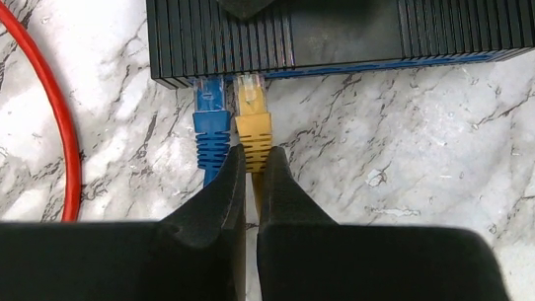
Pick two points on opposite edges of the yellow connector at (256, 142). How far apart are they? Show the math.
Physical span ≈ 1.0 cm
Edges: (244, 145), (271, 139)
Apparent span = √((271 − 244)² + (145 − 139)²) = 28 px
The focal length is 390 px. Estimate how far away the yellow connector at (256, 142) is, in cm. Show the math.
Distance = focal length × physical span / apparent span = 390 × 1.0 / 28 = 13.9 cm
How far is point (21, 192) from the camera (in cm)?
16.6
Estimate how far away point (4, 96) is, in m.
0.17
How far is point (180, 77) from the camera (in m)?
0.14
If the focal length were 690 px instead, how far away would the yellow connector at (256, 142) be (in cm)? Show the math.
Distance = focal length × physical span / apparent span = 690 × 1.0 / 28 = 24.6 cm
